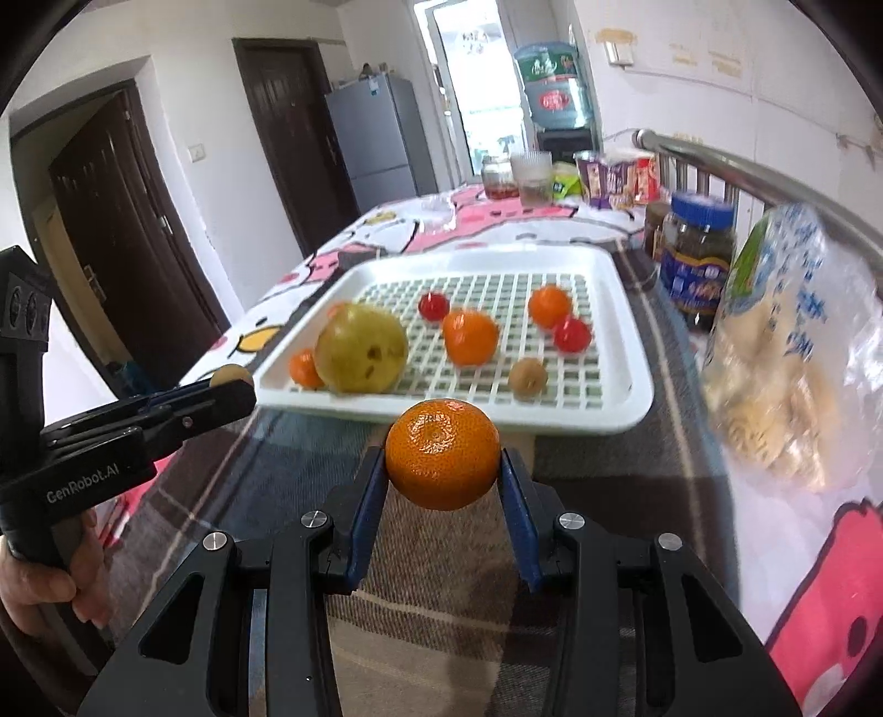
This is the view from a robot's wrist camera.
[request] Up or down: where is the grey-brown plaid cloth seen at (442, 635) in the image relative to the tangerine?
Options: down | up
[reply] down
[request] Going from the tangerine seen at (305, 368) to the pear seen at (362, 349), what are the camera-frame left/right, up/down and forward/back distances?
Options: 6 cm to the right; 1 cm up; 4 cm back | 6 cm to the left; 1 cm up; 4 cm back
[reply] 6 cm to the right; 1 cm up; 4 cm back
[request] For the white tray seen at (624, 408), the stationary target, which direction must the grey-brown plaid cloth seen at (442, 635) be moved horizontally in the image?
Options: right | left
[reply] right
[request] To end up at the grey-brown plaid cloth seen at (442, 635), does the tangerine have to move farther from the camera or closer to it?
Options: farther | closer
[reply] closer
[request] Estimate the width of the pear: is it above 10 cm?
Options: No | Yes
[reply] No
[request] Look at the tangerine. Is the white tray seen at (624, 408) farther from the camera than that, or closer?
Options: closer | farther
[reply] closer
